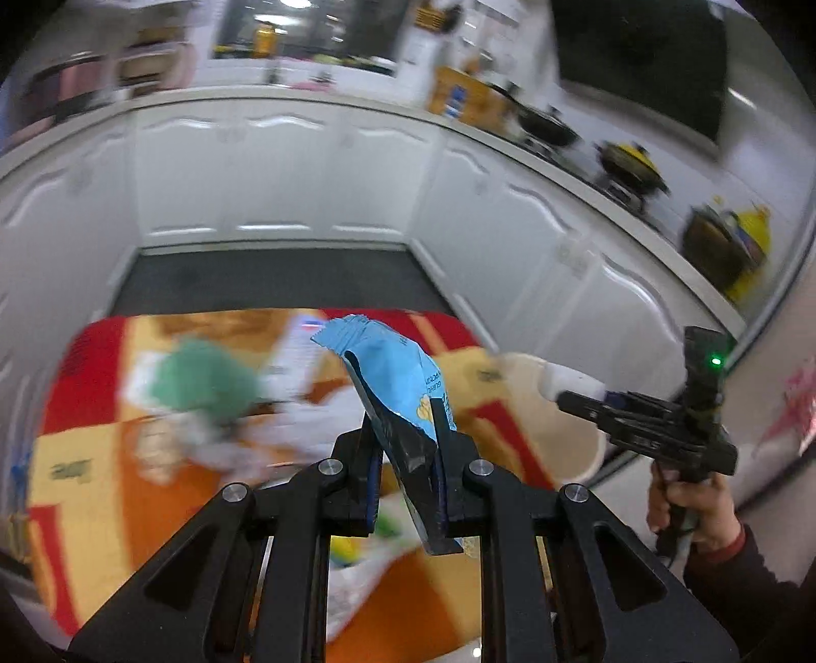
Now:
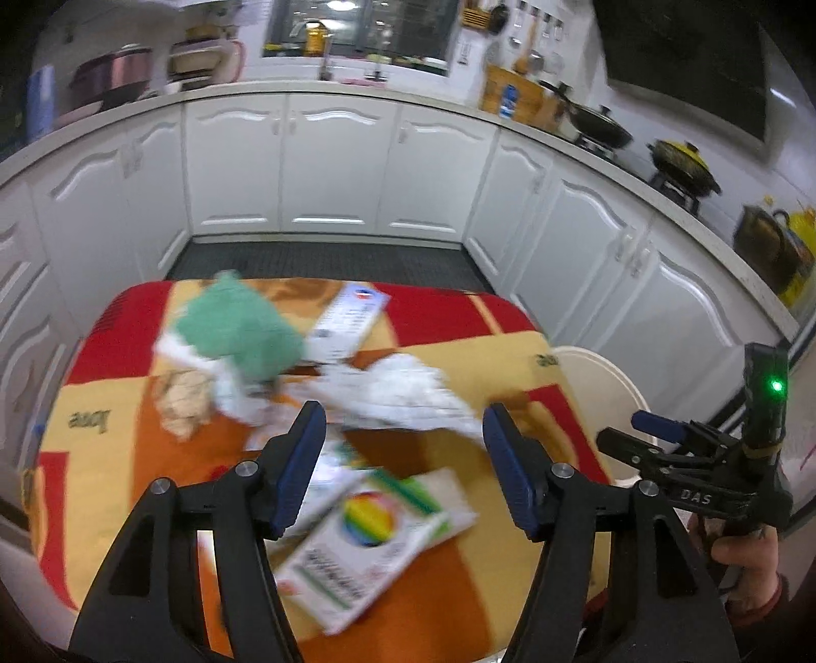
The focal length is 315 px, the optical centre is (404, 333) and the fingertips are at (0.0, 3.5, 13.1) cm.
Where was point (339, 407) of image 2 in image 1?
[300, 447]
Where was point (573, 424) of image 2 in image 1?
[518, 438]
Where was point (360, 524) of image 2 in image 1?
[338, 549]
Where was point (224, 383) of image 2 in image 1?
[192, 429]
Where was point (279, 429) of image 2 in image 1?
[245, 472]
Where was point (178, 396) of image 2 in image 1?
[152, 443]
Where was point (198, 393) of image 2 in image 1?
[170, 440]
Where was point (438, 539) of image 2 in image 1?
[401, 556]
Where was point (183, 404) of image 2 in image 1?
[158, 451]
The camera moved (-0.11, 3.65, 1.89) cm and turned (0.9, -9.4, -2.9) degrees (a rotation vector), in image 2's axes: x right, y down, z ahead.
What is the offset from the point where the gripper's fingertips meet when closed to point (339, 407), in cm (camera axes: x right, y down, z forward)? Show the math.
In image 1: (300, 447)
Lens distortion: too large to triangulate
Depth by eye ≈ 20.1 cm
Right of the camera ≈ -4.2 cm
Down from the camera ≈ 4.9 cm
From the fingertips = (right, down, depth) − fingertips = (-4.2, 4.9, 20.1) − (0.0, 3.5, 13.1) = (-4.2, 1.4, 7.0) cm
Between the fingers? no
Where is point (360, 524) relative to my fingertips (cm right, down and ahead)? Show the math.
In image 1: (338, 549)
Lens distortion: too large to triangulate
Depth by eye ≈ 15.4 cm
Right of the camera ≈ -2.5 cm
Down from the camera ≈ 10.8 cm
From the fingertips = (right, down, depth) − fingertips = (-2.5, 10.8, 15.4) − (0.0, 3.5, 13.1) = (-2.5, 7.3, 2.3) cm
Between the fingers? no
